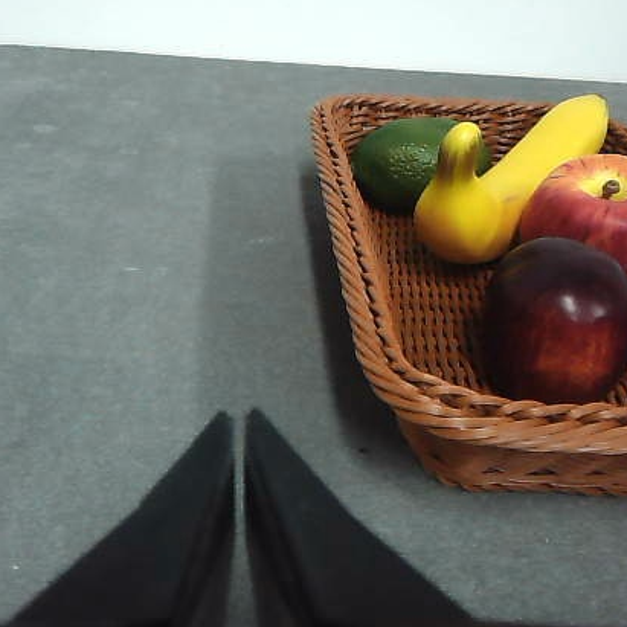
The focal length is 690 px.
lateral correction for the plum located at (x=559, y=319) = right
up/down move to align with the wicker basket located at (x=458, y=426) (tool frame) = down by 4.9 centimeters
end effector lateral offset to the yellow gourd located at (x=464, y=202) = right by 10.1 centimeters
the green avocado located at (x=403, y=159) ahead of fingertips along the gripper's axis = 28.5 centimeters
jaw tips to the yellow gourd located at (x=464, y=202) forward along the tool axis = 20.1 centimeters
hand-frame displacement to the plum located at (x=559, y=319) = right by 11.6 centimeters / down by 3.7 centimeters / forward by 12.7 centimeters
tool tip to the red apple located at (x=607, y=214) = 24.8 centimeters
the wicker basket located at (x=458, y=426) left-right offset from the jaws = right by 6.5 centimeters
